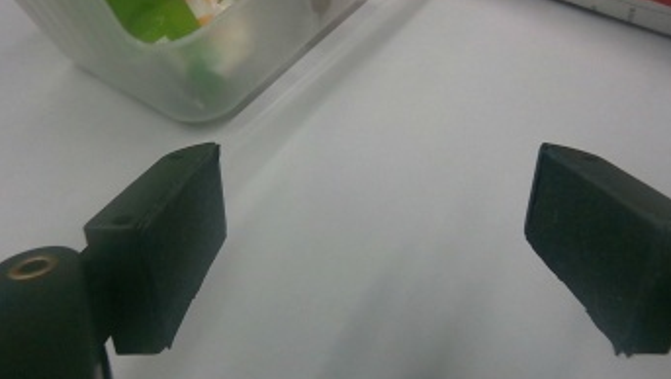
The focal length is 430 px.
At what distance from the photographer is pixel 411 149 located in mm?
183

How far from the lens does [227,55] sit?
18.0 cm

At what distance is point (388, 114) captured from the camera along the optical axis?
198mm

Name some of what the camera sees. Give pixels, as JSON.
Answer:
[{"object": "clear plastic bin", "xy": [227, 55]}]

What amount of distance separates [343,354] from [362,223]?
49 millimetres

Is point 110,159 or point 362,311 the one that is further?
point 110,159

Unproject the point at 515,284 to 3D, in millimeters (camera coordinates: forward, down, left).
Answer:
(143, 32, -61)

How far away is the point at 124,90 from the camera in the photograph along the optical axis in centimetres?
21.9

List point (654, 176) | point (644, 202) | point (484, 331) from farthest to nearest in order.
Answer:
point (654, 176)
point (484, 331)
point (644, 202)

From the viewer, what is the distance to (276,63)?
209 millimetres

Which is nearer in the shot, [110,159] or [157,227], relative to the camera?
[157,227]

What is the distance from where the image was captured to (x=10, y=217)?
18.6 centimetres

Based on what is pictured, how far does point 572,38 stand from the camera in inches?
8.53

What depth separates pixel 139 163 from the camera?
19.6 centimetres

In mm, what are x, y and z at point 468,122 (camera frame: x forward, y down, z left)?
(189, -31, -60)

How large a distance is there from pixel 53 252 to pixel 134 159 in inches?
5.38

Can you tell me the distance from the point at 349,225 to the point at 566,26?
168 millimetres
